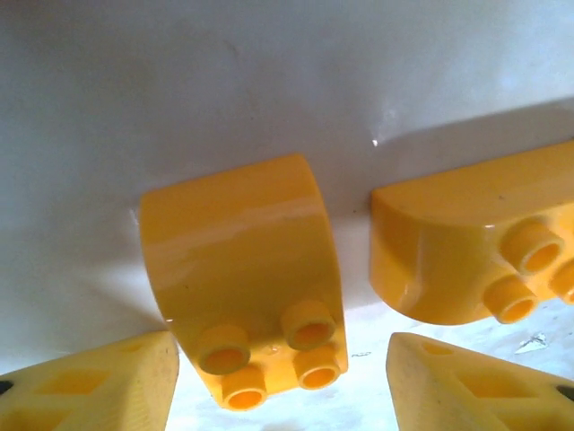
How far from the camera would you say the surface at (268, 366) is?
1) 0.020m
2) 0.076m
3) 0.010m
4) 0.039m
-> 2)
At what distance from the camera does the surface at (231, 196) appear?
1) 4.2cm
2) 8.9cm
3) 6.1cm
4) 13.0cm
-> 3)
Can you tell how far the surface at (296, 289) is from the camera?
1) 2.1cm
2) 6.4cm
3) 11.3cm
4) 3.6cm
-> 2)
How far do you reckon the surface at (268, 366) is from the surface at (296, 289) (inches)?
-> 0.9in
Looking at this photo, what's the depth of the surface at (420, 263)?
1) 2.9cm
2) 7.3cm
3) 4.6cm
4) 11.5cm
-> 2)
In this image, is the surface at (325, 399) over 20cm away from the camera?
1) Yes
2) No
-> 2)
